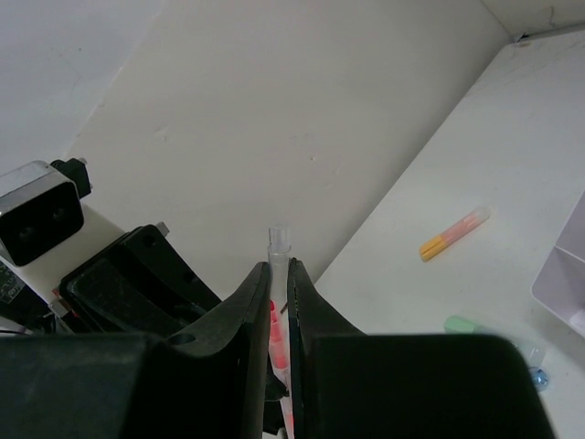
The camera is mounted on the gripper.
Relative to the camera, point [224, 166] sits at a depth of 71.4 cm.
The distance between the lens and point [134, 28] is 61.8 cm.
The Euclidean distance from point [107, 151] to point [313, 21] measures 45.1 cm.
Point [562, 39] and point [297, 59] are 45.0 cm apart.
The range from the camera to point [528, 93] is 58.9 cm.
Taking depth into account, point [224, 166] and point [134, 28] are 28.1 cm apart.
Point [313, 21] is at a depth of 66.9 cm.
